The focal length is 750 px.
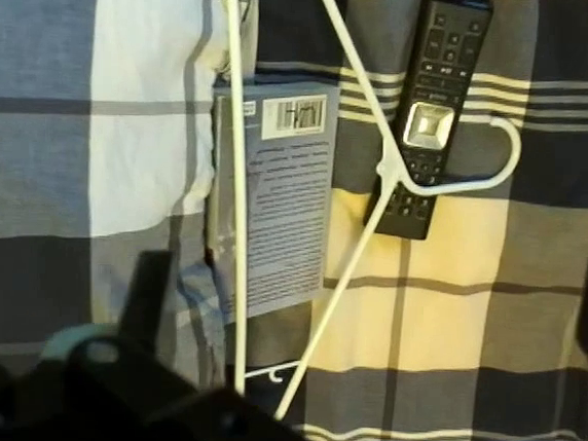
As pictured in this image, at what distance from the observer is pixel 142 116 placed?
1.473 ft

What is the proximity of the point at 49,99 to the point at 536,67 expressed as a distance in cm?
36.5

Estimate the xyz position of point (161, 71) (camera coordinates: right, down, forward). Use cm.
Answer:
(-8.1, -9.1, 45.2)

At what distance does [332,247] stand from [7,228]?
0.902ft

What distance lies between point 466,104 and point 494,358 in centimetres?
22.7

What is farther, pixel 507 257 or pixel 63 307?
pixel 507 257

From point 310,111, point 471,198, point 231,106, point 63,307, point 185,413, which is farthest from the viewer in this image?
point 471,198

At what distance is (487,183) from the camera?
0.611 m

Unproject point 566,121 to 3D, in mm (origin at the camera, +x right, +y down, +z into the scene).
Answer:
(209, -77, 601)

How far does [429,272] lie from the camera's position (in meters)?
0.636

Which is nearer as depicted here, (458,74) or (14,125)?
(14,125)

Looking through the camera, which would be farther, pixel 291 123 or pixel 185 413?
pixel 291 123

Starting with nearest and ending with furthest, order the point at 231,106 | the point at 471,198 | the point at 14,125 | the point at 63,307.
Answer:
the point at 14,125 → the point at 63,307 → the point at 231,106 → the point at 471,198

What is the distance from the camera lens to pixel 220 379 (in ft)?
1.828

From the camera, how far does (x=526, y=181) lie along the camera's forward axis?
2.028 ft

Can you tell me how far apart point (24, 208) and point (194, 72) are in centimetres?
14.2

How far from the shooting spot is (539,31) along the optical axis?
1.883ft

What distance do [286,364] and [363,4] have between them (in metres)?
0.288

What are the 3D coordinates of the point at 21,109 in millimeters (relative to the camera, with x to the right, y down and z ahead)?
(-150, -61, 402)

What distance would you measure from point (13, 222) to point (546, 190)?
41.4 cm

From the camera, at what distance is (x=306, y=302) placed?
1.997 ft

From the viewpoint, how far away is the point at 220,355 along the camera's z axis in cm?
55.1

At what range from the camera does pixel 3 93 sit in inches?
15.58
